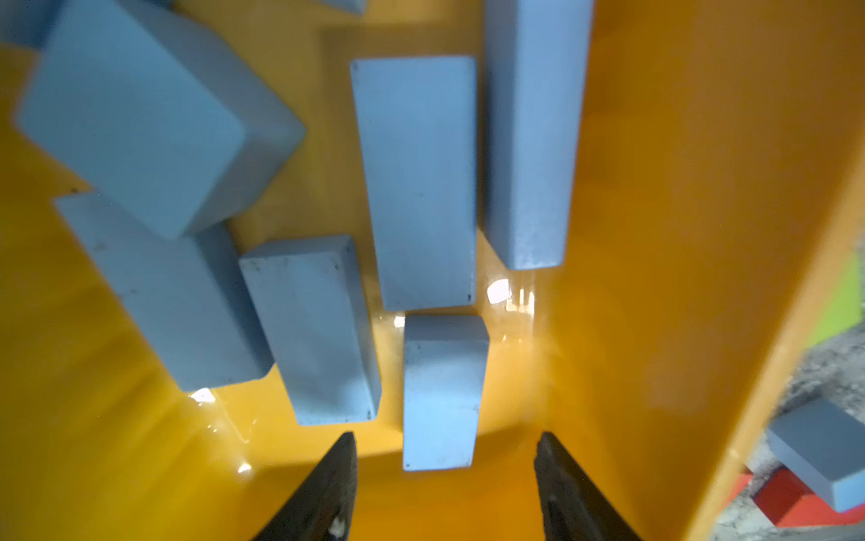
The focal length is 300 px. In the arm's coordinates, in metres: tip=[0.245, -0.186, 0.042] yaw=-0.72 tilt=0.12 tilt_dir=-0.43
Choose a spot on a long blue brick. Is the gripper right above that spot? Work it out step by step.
Long blue brick: at (175, 282)
Going straight down, the gripper lands at: (438, 412)
Error right in the picture ~ -0.070 m
Error up in the picture ~ 0.051 m
Picture right, in the arm's axes = (cos(yaw), sin(yaw)) = (cos(-0.72), sin(-0.72)) = (0.752, -0.659)
Picture up, in the arm's axes = (-sin(yaw), cos(yaw)) = (0.659, 0.752)
Move = error right * picture right + error up * picture up = -0.070 * (0.752, -0.659) + 0.051 * (0.659, 0.752) = (-0.019, 0.084) m
Goal = tip + move = (0.245, -0.186) + (-0.019, 0.084) = (0.226, -0.102) m
Distance to move = sqrt((-0.019)**2 + 0.084**2) = 0.086 m
Lined up (within 0.02 m)? 0.086 >= 0.02, so no
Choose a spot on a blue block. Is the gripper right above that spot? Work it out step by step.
Blue block: at (416, 96)
Going straight down, the gripper lands at: (438, 412)
Error right in the picture ~ -0.005 m
Error up in the picture ~ 0.092 m
Picture right, in the arm's axes = (cos(yaw), sin(yaw)) = (cos(-0.72), sin(-0.72)) = (0.752, -0.659)
Picture up, in the arm's axes = (-sin(yaw), cos(yaw)) = (0.659, 0.752)
Move = error right * picture right + error up * picture up = -0.005 * (0.752, -0.659) + 0.092 * (0.659, 0.752) = (0.057, 0.072) m
Goal = tip + move = (0.245, -0.186) + (0.057, 0.072) = (0.302, -0.114) m
Distance to move = sqrt(0.057**2 + 0.072**2) = 0.092 m
Lined up (within 0.02 m)? 0.092 >= 0.02, so no
